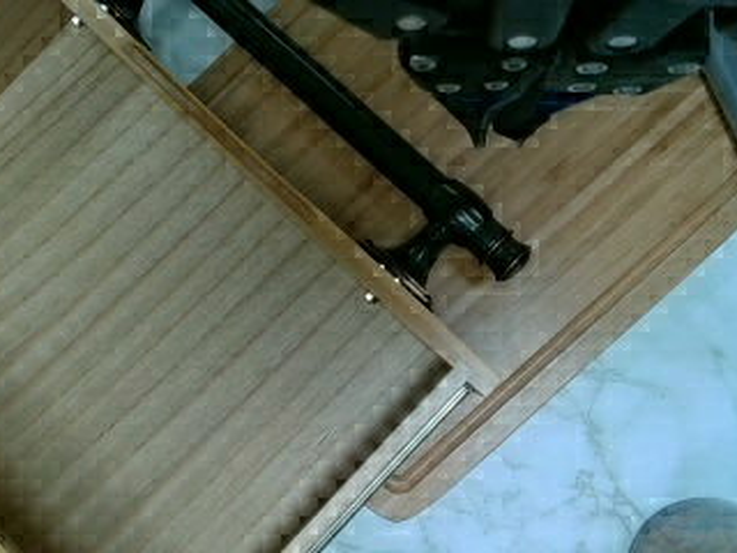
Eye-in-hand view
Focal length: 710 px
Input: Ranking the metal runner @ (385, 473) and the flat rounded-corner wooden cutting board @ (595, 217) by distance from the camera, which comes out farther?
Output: The flat rounded-corner wooden cutting board is farther.
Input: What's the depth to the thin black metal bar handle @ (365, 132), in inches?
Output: That's 14.8 in.
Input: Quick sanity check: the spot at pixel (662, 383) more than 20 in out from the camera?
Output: no
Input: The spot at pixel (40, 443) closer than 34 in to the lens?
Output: yes
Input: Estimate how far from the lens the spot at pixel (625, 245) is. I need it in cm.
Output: Roughly 41.8 cm.
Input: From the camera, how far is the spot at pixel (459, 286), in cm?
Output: Estimated at 42.3 cm.
